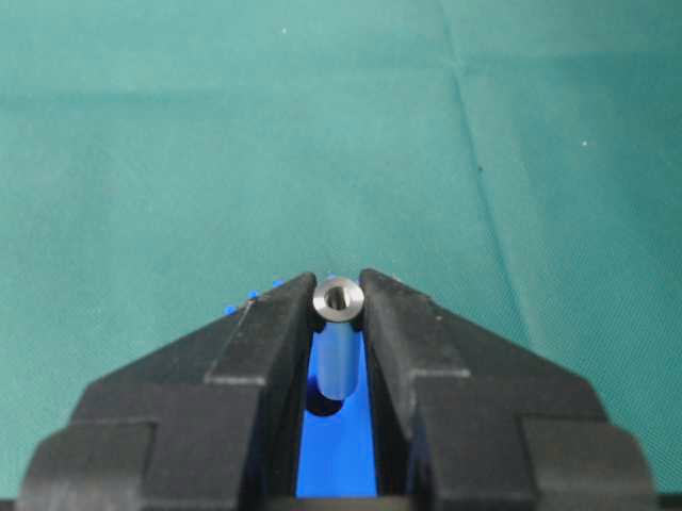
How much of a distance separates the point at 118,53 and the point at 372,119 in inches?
4.02

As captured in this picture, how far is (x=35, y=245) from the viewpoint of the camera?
22.8 centimetres

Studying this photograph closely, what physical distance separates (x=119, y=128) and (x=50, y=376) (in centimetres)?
9.5

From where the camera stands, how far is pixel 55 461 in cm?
7.2

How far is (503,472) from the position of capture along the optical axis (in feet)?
0.234

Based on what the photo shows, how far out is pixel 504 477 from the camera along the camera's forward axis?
7.1 centimetres

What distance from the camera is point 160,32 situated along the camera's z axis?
0.271 metres

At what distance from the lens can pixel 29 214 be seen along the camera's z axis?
23.4cm

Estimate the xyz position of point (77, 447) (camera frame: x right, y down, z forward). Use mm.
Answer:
(-28, 19, 74)

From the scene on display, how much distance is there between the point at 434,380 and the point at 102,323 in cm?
15.2

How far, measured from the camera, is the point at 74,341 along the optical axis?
211 millimetres

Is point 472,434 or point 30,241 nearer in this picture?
point 472,434

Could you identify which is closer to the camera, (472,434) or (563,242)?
(472,434)

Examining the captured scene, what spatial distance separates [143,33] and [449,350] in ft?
0.725

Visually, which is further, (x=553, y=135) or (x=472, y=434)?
(x=553, y=135)

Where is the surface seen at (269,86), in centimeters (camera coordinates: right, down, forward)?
(-2.5, -6.7, 25.9)

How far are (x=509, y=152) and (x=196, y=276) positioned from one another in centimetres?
11.7

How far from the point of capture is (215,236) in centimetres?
22.9

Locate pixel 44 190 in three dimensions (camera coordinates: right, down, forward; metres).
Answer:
(-0.101, -0.026, 0.239)

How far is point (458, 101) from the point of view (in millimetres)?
257

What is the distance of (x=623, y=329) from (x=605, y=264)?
23 millimetres
